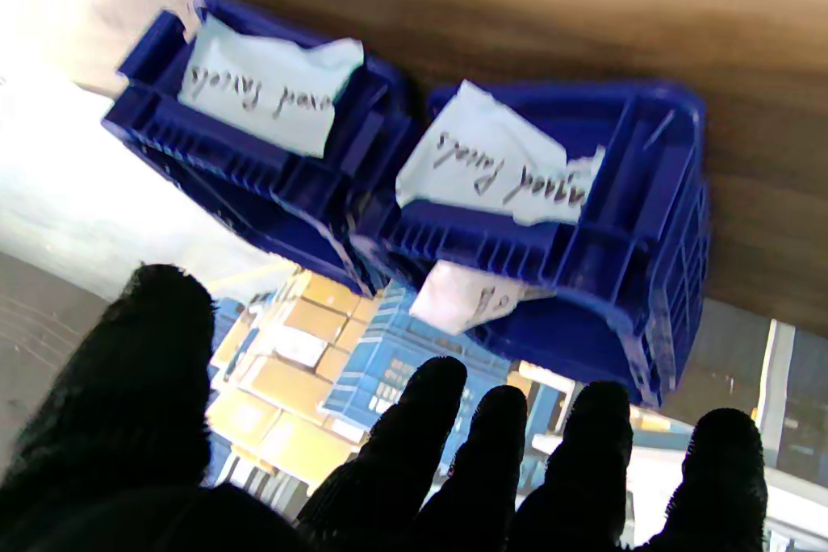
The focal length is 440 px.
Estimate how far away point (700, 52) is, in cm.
23.4
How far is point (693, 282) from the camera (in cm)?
30.8
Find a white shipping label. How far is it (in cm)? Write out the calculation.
Pixel: (265, 85)
Edges: (196, 41), (334, 100)
Size in pixels = √((334 − 196)² + (100 − 41)²) = 150 px
Physical size ≈ 12.1 cm
Depth = focal length × physical size / size in pixels = 440 × 12.1 / 150 = 35.5 cm
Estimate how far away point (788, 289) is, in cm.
40.2
